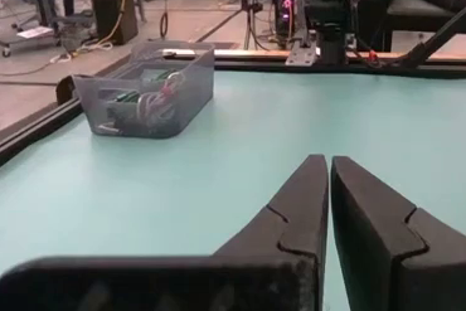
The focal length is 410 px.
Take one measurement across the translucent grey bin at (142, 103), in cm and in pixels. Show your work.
True span: about 20.6 cm
Opposite edges: (76, 90), (212, 90)
Span in pixels = 212 - 76 = 136 px
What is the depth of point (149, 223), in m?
0.397
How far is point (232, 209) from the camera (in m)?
0.413
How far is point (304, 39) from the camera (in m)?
0.865
